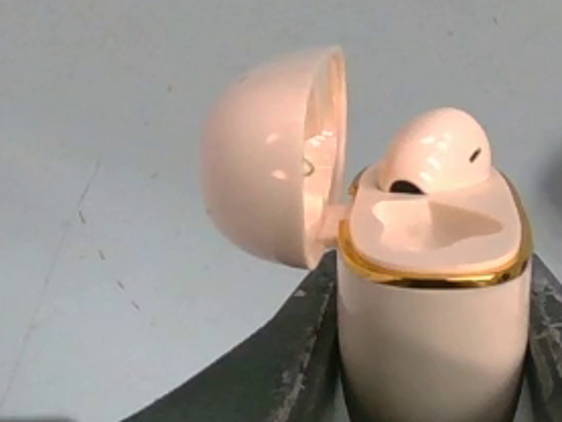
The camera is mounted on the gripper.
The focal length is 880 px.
Pixel <116, 386> closer than 0.2 metres to the lens?
no
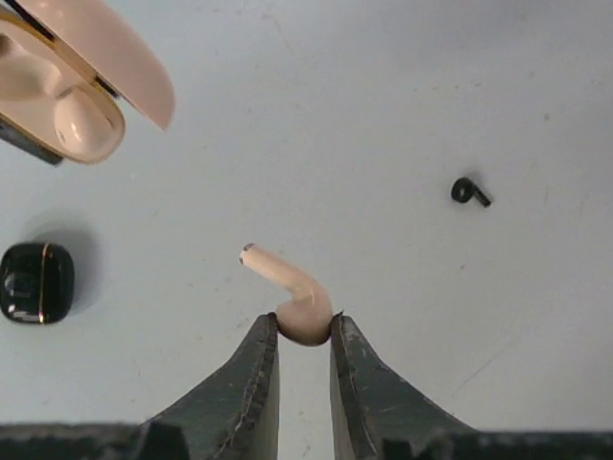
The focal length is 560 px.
Pixel <357, 212> closer than 0.8 metres to the lens?
yes
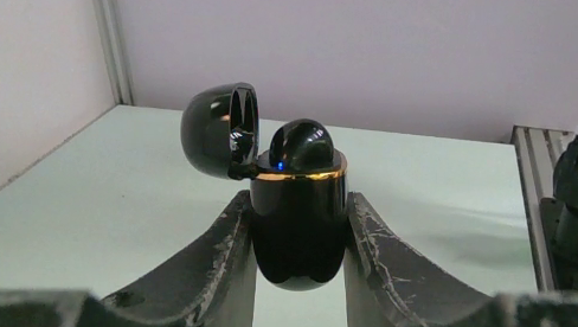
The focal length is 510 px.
Pixel <521, 223> closer than 1.5 metres to the lens?
yes
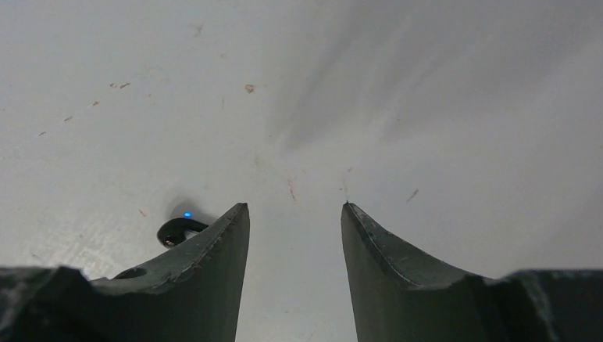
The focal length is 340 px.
Pixel <107, 30> closer than 0.06 metres to the lens?
no
